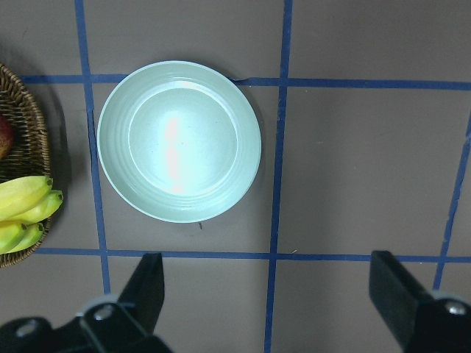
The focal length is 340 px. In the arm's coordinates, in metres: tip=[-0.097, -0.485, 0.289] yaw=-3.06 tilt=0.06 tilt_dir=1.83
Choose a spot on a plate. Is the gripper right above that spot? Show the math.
Plate: pixel (179, 139)
Going straight down, the gripper lands at: (253, 148)
Gap right in the image ~ -0.091 m
Gap up in the image ~ 0.011 m
Image right, in the arm's axes = (cos(yaw), sin(yaw)) = (cos(-3.06), sin(-3.06)) = (-0.997, -0.082)
Image up, in the arm's axes = (-sin(yaw), cos(yaw)) = (0.082, -0.997)
Move = gap right * image right + gap up * image up = -0.091 * (-0.997, -0.082) + 0.011 * (0.082, -0.997) = (0.092, -0.004) m
Goal = tip + move = (-0.097, -0.485) + (0.092, -0.004) = (-0.005, -0.489) m
Distance to move = sqrt(0.092**2 + (-0.004)**2) = 0.092 m
Lined up (within 0.02 m)? 0.092 >= 0.02, so no
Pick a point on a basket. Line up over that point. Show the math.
Basket: pixel (28, 158)
Going straight down, the gripper lands at: (253, 148)
Gap right in the image ~ -0.283 m
Gap up in the image ~ -0.008 m
Image right, in the arm's axes = (cos(yaw), sin(yaw)) = (cos(-3.06), sin(-3.06)) = (-0.997, -0.082)
Image up, in the arm's axes = (-sin(yaw), cos(yaw)) = (0.082, -0.997)
Move = gap right * image right + gap up * image up = -0.283 * (-0.997, -0.082) + (-0.008) * (0.082, -0.997) = (0.281, 0.031) m
Goal = tip + move = (-0.097, -0.485) + (0.281, 0.031) = (0.184, -0.454) m
Distance to move = sqrt(0.281**2 + 0.031**2) = 0.283 m
Lined up to begin with (within 0.02 m)? 0.283 >= 0.02, so no
